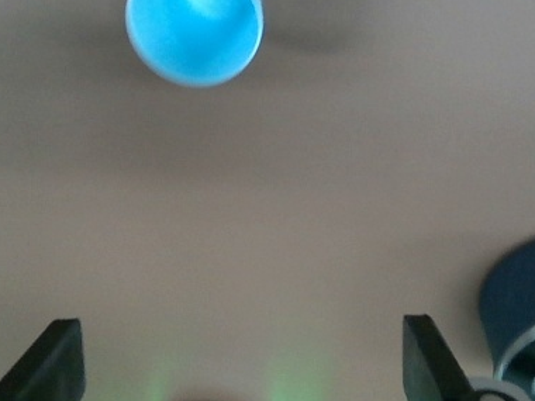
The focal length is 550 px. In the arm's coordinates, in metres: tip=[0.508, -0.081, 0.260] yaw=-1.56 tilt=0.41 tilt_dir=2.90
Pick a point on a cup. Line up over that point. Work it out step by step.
Cup: pixel (194, 17)
Where the gripper would land: (300, 30)
Gap right in the image ≈ -0.074 m
Gap up in the image ≈ 0.011 m
Image right, in the arm's axes = (cos(yaw), sin(yaw)) = (cos(-1.56), sin(-1.56)) = (0.011, -1.000)
Image up, in the arm's axes = (-sin(yaw), cos(yaw)) = (1.000, 0.011)
Move = gap right × image right + gap up × image up = -0.074 × (0.011, -1.000) + 0.011 × (1.000, 0.011) = (0.010, 0.074) m
New position = tip + move = (0.508, -0.081) + (0.010, 0.074) = (0.518, -0.007) m
Length of the move = √(0.010² + 0.074²) = 0.075 m
Lined up before the move (within 0.02 m)? 0.075 ≥ 0.02, so no
